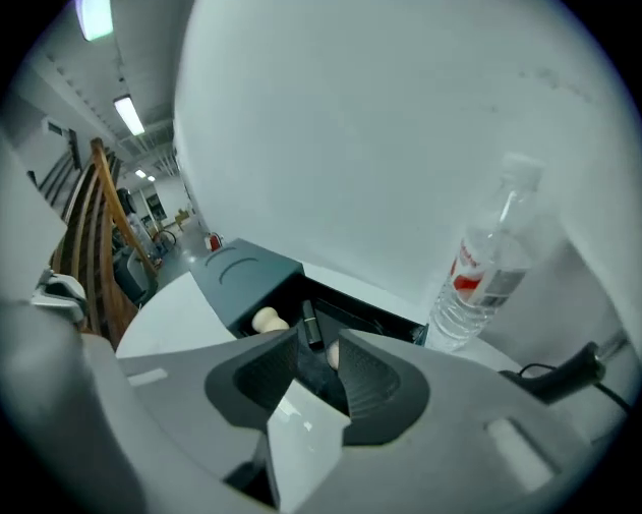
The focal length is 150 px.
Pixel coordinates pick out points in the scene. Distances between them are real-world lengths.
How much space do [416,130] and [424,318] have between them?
0.835ft

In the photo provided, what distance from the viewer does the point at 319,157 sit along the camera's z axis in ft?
0.705

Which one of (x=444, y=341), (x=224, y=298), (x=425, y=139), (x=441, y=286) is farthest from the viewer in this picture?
(x=224, y=298)

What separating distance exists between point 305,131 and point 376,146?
0.407ft

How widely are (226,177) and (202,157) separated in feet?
1.458

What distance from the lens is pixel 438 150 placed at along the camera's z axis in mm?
112

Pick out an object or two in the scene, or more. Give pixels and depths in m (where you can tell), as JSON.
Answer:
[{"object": "black lipstick", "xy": [308, 326], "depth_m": 0.208}, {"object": "cream sponge", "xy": [266, 319], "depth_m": 0.196}, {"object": "bottle", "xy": [484, 277]}]

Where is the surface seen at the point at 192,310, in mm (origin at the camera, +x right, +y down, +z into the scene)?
(-292, 124, 280)

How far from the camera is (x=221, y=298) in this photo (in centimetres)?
21.0

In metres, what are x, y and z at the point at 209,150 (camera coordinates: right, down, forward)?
(-0.555, -0.530, 0.566)

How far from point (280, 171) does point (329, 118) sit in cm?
16.4

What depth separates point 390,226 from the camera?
0.198m

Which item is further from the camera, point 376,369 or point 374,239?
point 374,239

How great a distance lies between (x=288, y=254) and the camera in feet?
1.551

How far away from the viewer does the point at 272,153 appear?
283mm

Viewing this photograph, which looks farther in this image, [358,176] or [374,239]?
[374,239]

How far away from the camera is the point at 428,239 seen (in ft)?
0.551

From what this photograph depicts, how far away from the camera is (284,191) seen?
325mm
